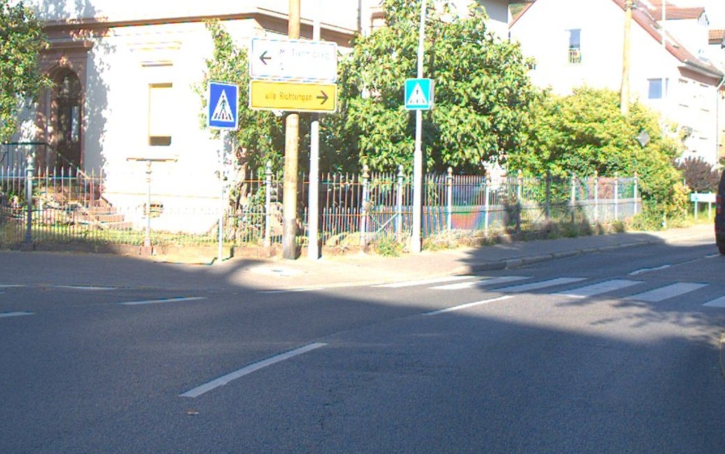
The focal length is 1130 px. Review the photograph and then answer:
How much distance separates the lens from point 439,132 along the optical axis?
25584mm

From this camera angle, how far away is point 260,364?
9.42 m

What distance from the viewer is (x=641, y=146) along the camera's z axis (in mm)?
38592

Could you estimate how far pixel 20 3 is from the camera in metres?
23.6

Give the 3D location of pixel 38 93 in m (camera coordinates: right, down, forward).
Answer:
(-6.87, -2.67, 23.64)

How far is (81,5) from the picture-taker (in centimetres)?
2758

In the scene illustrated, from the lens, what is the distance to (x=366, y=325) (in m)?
12.3

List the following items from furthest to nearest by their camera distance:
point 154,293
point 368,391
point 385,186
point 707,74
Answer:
1. point 707,74
2. point 385,186
3. point 154,293
4. point 368,391

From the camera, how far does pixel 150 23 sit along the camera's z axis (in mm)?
26183

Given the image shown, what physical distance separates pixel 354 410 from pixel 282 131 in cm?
1537

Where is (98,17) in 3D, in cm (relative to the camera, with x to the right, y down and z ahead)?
(-648, -488, 2732)

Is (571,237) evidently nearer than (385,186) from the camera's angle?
No

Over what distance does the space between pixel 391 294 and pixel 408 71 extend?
36.2ft

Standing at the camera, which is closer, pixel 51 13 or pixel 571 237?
pixel 51 13

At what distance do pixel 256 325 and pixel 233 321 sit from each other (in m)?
0.50

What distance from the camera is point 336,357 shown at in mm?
9987

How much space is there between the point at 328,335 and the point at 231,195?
424 inches

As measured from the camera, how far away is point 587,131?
3834 centimetres

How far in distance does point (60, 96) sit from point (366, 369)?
70.0ft

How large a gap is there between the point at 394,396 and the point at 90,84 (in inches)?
824

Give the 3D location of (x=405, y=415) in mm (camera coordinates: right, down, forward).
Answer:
(274, 1172, 7552)

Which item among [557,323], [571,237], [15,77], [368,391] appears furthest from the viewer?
[571,237]

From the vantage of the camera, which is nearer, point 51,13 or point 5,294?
point 5,294
